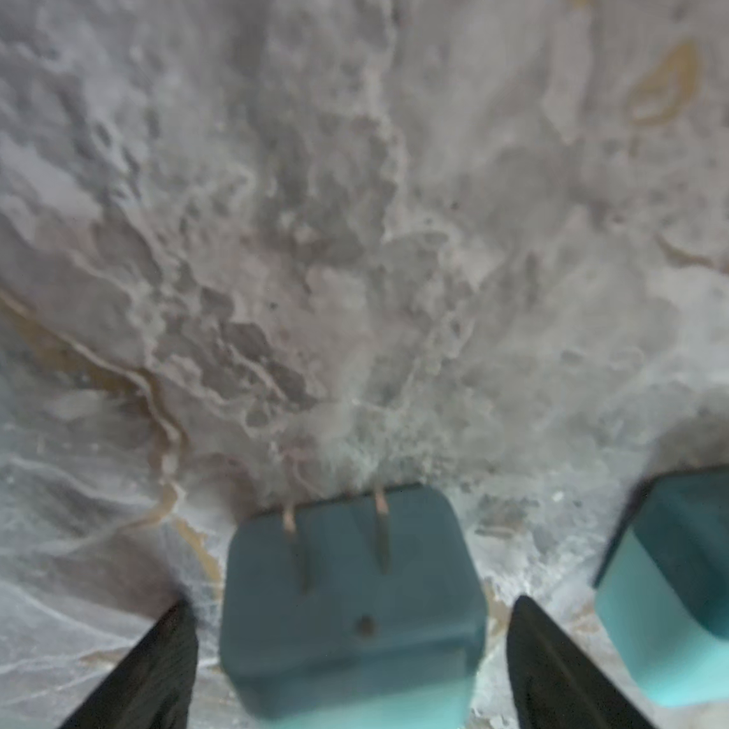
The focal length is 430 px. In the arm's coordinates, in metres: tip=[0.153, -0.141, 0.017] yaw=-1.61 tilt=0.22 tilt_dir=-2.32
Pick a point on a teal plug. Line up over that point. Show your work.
Teal plug: at (350, 613)
Going straight down, the gripper lands at: (347, 587)
Error right in the image: about -0.002 m
Error up in the image: about 0.026 m (measured in the arm's xy plane; from this camera angle, the point appears below the landing spot)
Image right, in the arm's axes = (cos(yaw), sin(yaw)) = (cos(-1.61), sin(-1.61)) = (-0.039, -0.999)
Image up, in the arm's axes = (-sin(yaw), cos(yaw)) = (0.999, -0.039)
Move = error right * image right + error up * image up = -0.002 * (-0.039, -0.999) + 0.026 * (0.999, -0.039) = (0.026, 0.001) m
New position = tip + move = (0.153, -0.141) + (0.026, 0.001) = (0.179, -0.140) m
Length of the move = sqrt(0.026^2 + 0.001^2) = 0.026 m
Lined up before moving (within 0.02 m)? 0.026 >= 0.02, so no
